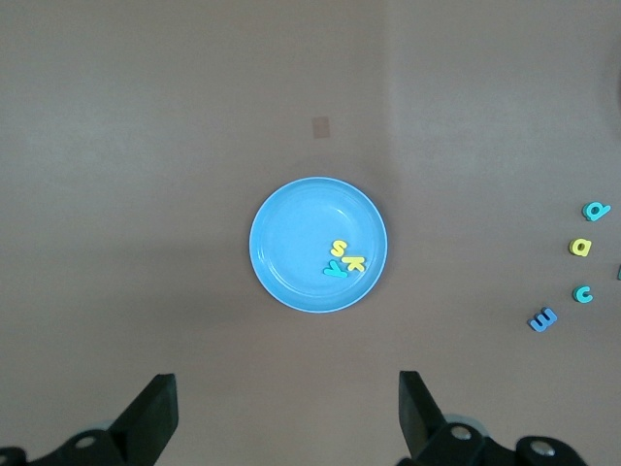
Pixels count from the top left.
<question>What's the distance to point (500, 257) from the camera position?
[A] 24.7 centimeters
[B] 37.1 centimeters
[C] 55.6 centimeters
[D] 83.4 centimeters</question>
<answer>C</answer>
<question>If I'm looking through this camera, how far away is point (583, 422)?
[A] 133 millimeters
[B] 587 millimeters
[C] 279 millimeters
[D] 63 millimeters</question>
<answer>B</answer>
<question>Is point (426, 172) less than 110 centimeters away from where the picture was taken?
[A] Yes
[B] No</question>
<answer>A</answer>
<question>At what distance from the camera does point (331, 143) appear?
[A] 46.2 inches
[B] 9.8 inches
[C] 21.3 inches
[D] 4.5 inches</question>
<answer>C</answer>
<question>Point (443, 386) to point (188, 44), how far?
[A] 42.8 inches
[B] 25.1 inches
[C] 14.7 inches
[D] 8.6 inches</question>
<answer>B</answer>
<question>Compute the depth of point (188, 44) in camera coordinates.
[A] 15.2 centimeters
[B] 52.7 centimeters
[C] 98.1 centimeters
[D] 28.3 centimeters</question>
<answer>B</answer>
